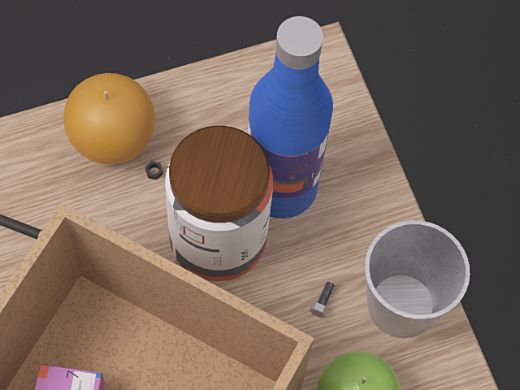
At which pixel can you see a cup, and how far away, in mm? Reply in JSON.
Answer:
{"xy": [413, 277], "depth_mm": 993}

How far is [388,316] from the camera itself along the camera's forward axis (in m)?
0.922

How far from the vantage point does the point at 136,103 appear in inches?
38.74

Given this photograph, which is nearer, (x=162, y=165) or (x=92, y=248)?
(x=92, y=248)

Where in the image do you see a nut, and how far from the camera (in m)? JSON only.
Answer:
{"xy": [151, 166], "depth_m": 1.025}

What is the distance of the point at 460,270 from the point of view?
36.50 inches

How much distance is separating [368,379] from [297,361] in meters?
0.084

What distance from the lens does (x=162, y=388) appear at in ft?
3.122

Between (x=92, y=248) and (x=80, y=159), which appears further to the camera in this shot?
(x=80, y=159)

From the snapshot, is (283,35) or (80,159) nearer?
(283,35)

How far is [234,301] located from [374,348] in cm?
16.3

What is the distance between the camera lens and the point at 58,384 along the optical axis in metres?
0.911

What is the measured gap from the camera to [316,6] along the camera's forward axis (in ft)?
6.775

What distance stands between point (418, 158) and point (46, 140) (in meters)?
1.015

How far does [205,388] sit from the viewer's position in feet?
3.126

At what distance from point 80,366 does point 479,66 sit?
4.029 ft

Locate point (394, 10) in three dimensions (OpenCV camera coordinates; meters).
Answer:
(0.220, -0.301, 2.068)

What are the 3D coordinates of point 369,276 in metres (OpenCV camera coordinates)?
(0.079, 0.059, 0.911)

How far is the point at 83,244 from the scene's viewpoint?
911 mm
